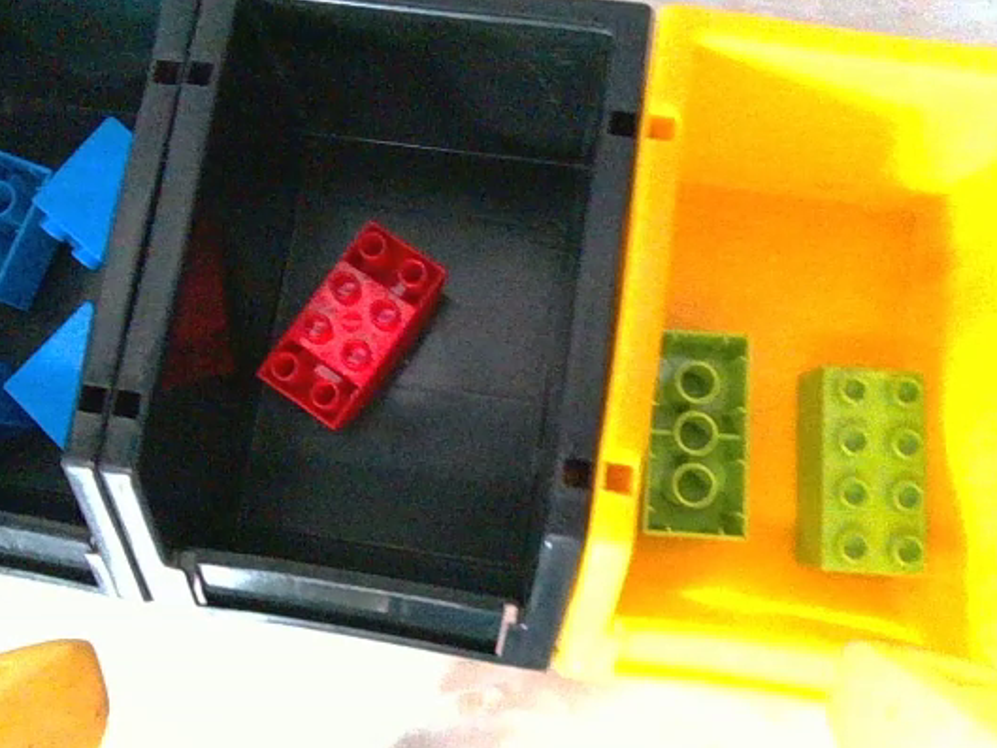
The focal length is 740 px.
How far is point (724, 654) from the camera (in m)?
0.203
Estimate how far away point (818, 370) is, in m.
0.236
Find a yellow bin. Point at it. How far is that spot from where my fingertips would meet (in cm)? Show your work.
Where the fingertips would meet: pixel (469, 678), depth ≈ 9.3 cm
Yellow bin: pixel (803, 127), depth ≈ 21.7 cm
Ahead = object depth - fingertip depth = 21.7 - 9.3 = 12.4 cm
Right of the fingertips ≈ 9.9 cm
Down from the fingertips ≈ -11.5 cm
Straight-line distance = sqrt(ahead^2 + right^2 + down^2) = sqrt(12.4^2 + 9.9^2 + (-11.5)^2) = 19.6 cm
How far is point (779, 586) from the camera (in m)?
0.242
